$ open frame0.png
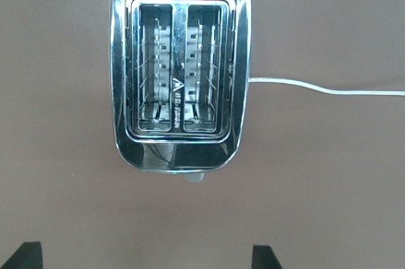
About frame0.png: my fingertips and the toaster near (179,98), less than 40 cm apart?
yes
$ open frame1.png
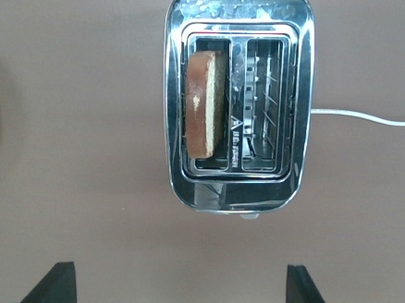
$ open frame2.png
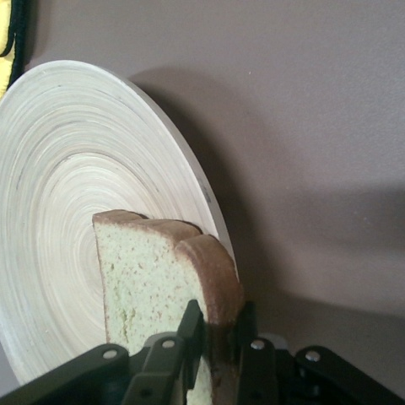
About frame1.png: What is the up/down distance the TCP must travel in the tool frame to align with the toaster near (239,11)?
16.6 cm up relative to the gripper axis.
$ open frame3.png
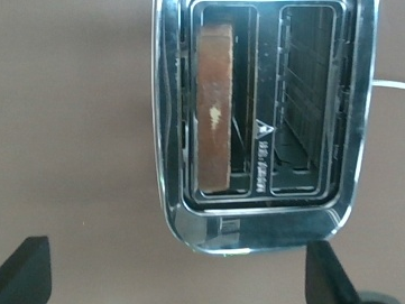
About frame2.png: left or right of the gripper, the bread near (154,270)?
Going by the photo, left.
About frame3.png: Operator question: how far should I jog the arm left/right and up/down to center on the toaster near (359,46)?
Translate 11.4 cm right and 7.5 cm up.
